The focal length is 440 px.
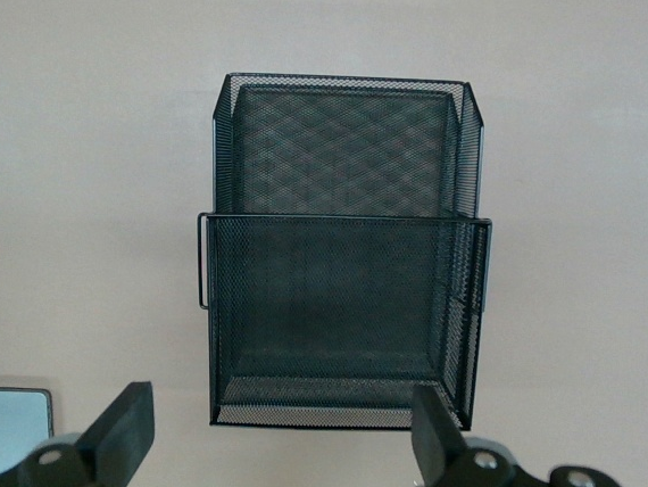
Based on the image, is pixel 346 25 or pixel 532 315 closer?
pixel 346 25

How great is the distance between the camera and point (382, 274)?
1.774ft

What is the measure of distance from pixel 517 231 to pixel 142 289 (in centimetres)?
46.7

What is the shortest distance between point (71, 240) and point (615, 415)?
0.733m

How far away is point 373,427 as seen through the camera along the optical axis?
1.365 feet

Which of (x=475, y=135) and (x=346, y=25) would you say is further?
(x=346, y=25)

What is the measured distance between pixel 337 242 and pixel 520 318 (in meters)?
0.252

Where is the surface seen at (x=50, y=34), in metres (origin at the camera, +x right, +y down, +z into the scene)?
(-0.312, -0.238, 0.485)

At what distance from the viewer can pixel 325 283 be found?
0.541 m

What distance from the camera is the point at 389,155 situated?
20.39 inches

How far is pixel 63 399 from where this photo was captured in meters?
0.562

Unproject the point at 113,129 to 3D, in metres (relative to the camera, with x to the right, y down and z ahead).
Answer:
(-0.248, -0.134, 0.506)

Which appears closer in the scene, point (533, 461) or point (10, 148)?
point (10, 148)

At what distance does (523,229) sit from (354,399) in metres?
0.292

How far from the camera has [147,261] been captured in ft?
1.753

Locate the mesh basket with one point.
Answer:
(341, 300)

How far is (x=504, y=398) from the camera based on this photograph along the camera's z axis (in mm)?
579

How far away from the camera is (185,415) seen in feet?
1.873
